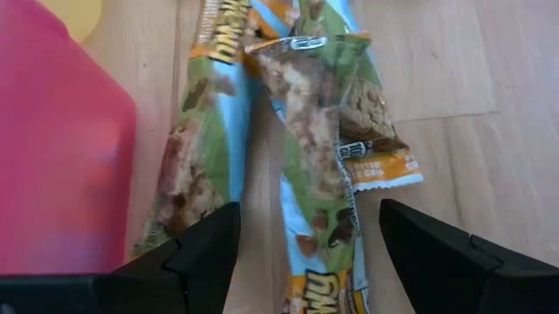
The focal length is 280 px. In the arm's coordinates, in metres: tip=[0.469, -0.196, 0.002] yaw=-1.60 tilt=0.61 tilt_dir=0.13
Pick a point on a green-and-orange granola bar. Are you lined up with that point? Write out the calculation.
Green-and-orange granola bar: pixel (319, 188)
Going straight down, the gripper lands at: (307, 209)
Gap right in the image ≈ 0.005 m
Gap up in the image ≈ 0.006 m
Image right, in the arm's axes = (cos(yaw), sin(yaw)) = (cos(-1.60), sin(-1.60)) = (-0.029, -1.000)
Image up, in the arm's axes = (-sin(yaw), cos(yaw)) = (1.000, -0.029)
Move = gap right × image right + gap up × image up = 0.005 × (-0.029, -1.000) + 0.006 × (1.000, -0.029) = (0.006, -0.005) m
Target = tip + move = (0.469, -0.196) + (0.006, -0.005) = (0.475, -0.201) m
Length of the move = √(0.006² + (-0.005)²) = 0.008 m
Lined up (within 0.02 m)? 0.008 < 0.02, so yes
